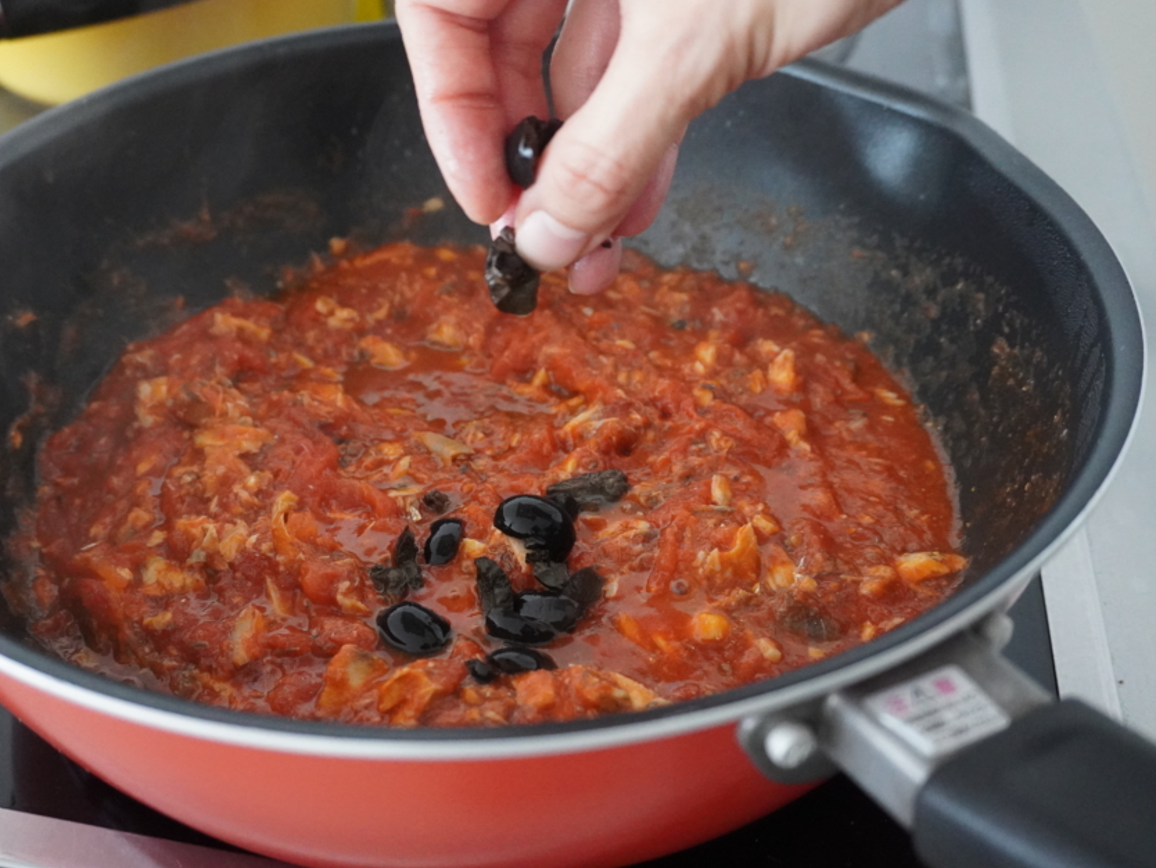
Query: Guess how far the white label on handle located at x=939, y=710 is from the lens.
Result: 26.0 centimeters
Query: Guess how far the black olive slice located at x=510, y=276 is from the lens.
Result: 36.3 centimeters
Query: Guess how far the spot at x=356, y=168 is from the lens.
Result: 48.9 centimeters
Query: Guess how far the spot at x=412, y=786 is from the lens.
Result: 27.2 centimeters
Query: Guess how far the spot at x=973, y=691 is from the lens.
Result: 26.3 centimeters
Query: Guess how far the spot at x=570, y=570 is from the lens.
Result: 37.6 centimeters
